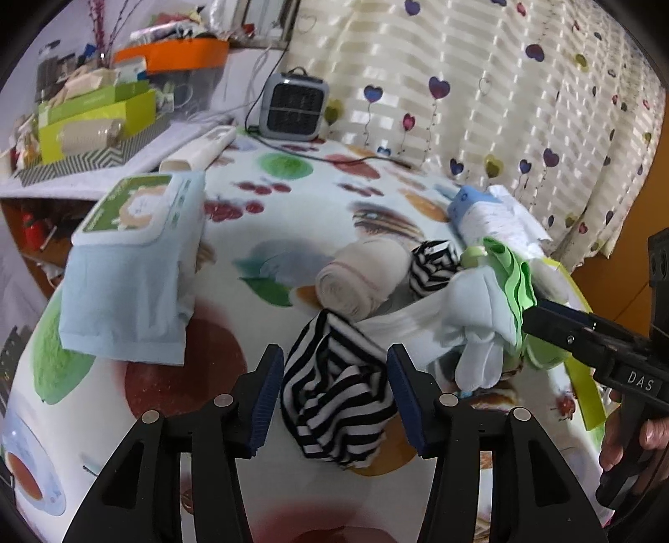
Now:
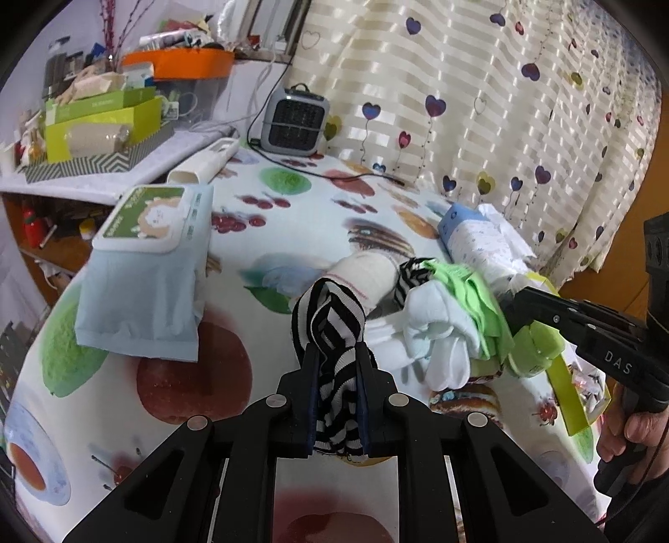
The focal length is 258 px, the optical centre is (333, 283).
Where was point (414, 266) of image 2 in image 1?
[427, 250]
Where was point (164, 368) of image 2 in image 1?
[153, 372]
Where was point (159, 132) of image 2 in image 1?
[153, 125]
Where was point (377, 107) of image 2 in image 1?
[379, 90]
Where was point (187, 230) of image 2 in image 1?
[172, 218]
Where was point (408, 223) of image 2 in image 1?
[416, 206]
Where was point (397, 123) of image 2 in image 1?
[400, 105]
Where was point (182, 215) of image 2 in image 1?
[167, 203]
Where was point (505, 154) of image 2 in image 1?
[512, 136]
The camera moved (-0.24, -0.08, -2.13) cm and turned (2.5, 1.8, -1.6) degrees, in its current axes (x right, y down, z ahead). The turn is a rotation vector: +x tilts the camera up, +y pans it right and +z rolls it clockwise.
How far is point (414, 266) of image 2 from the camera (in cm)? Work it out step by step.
Match in image 1: (427, 250)
Lens distortion: small
Corrected for the turn = (427, 250) rotated by (-2.5, -1.8, 1.6) degrees = (418, 264)
Disparity in x = 418 - 414 = 4 px, too small to triangulate
Depth ≈ 21.7 cm
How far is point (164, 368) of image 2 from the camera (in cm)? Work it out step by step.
Match in image 1: (153, 372)
Lens distortion: too large to triangulate
Depth ≈ 13.8 cm
